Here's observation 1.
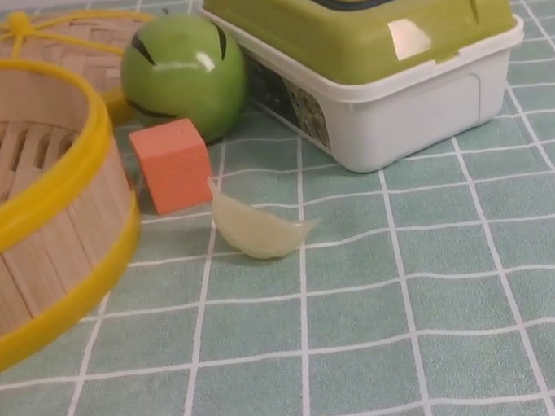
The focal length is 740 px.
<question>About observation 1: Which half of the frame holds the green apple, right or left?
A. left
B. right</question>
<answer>A.</answer>
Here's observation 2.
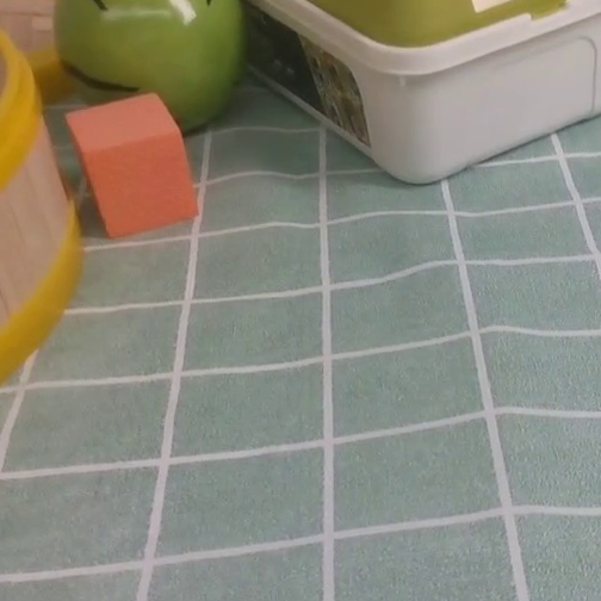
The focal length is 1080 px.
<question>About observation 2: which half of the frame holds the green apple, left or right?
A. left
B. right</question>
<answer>A.</answer>
